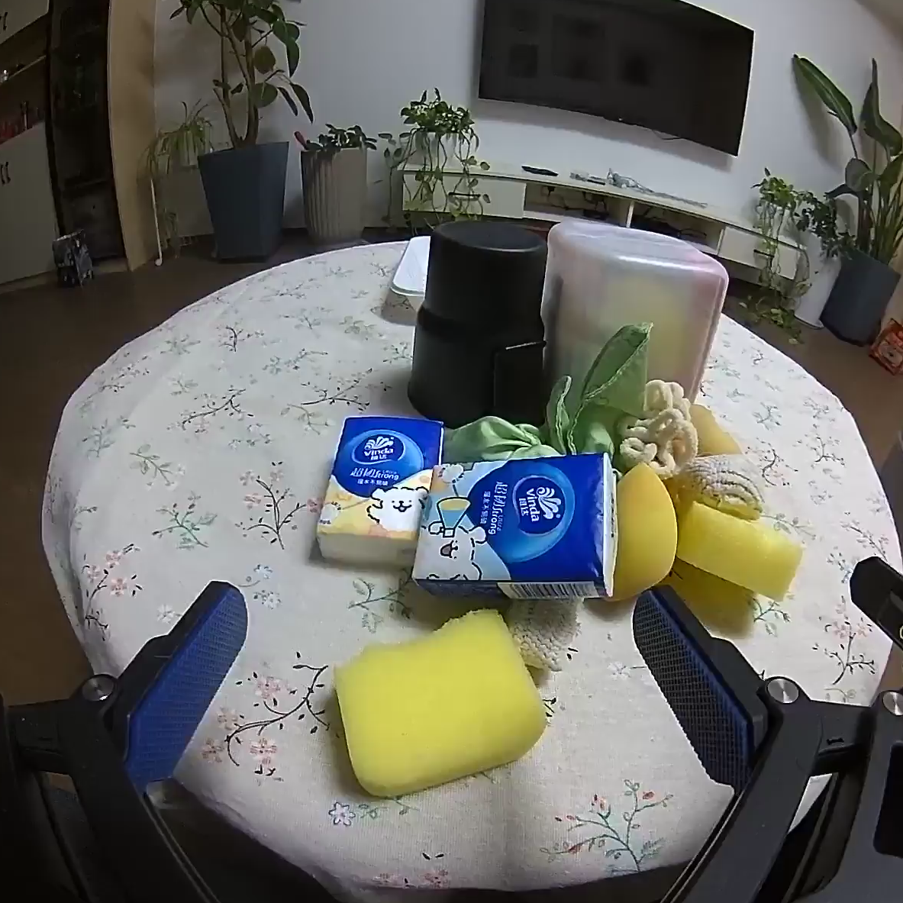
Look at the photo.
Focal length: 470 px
(1) From this vantage point, how far off is the blue tissue pack at (524, 530)?
Solution: 16.6 cm.
(2) Ignore everything else; how wide is the blue tissue pack at (524, 530)?
Solution: 5.4 cm.
